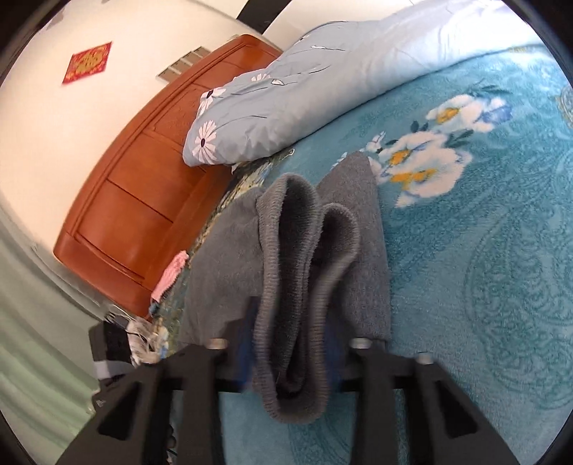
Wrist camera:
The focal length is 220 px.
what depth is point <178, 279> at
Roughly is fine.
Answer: 72 cm
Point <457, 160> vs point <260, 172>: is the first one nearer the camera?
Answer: Yes
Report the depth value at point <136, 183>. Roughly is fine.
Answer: 73 cm
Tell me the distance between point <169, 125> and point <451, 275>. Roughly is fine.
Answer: 110 cm
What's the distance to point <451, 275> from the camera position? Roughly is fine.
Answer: 10 cm
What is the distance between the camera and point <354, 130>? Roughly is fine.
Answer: 29 cm
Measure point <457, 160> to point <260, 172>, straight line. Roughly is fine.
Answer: 56 cm
